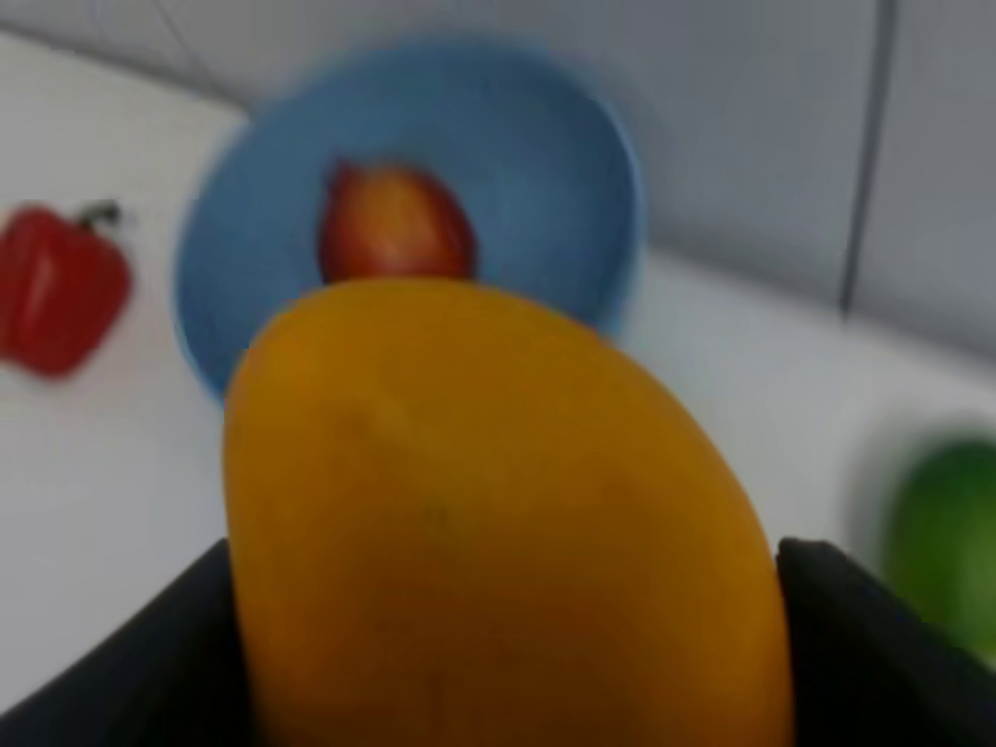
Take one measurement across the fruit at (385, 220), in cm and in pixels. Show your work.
Actual span ≈ 6.8 cm
Endpoints: (322, 222), (465, 219)
Span in pixels = √((465 − 322)² + (222 − 219)²) = 143 px
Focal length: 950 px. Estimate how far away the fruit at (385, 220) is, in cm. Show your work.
Distance from the camera = focal length × actual span ÷ span in pixels = 950 × 6.8 ÷ 143 = 45.2 cm
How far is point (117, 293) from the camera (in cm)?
52.1
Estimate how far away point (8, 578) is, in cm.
45.4
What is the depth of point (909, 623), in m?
0.096
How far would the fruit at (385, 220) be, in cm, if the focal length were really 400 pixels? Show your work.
Distance from the camera = focal length × actual span ÷ span in pixels = 400 × 6.8 ÷ 143 = 19.0 cm
